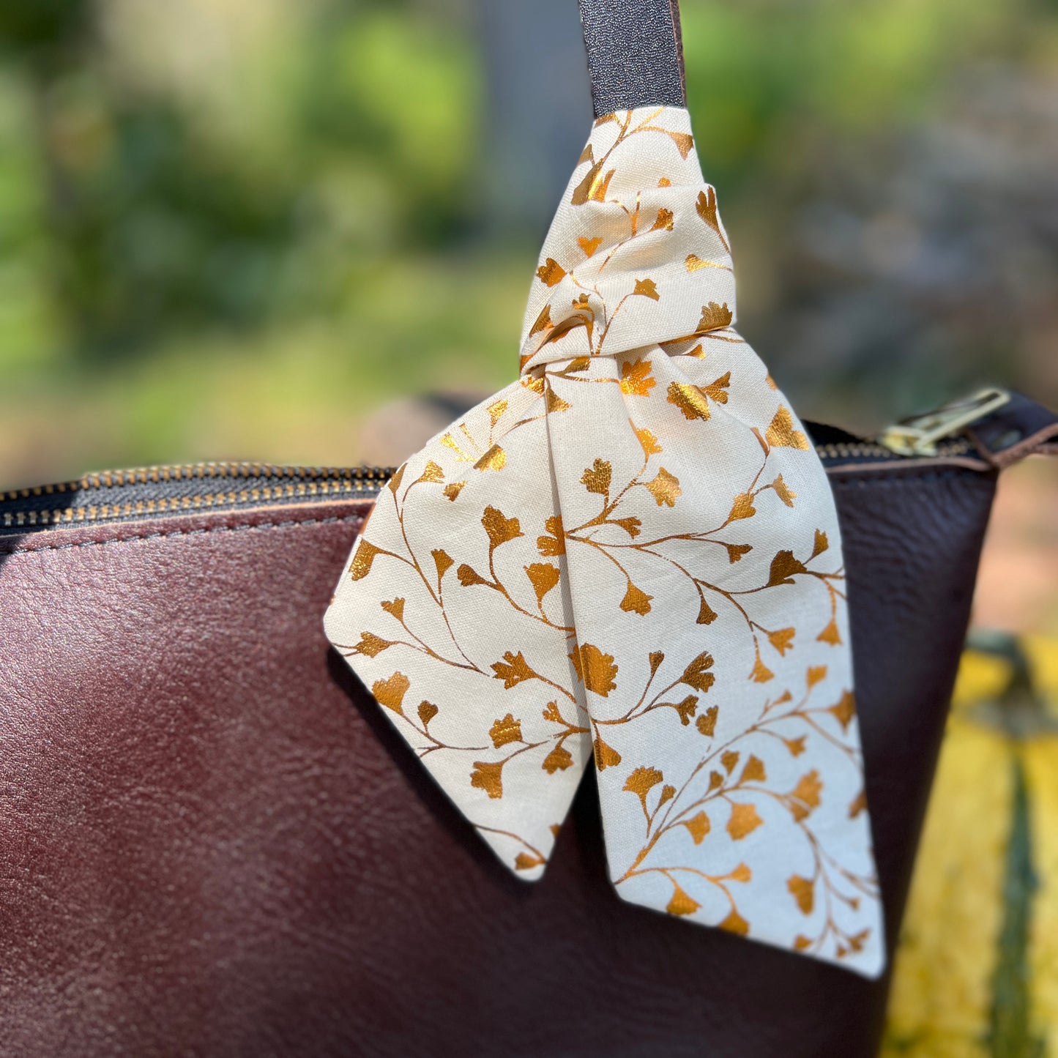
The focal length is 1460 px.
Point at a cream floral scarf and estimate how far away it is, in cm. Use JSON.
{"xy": [630, 583], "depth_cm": 26.6}
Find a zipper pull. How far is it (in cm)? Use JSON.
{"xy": [941, 423], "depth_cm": 31.8}
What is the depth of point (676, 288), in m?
0.27
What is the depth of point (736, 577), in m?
0.27
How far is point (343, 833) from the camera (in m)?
0.28
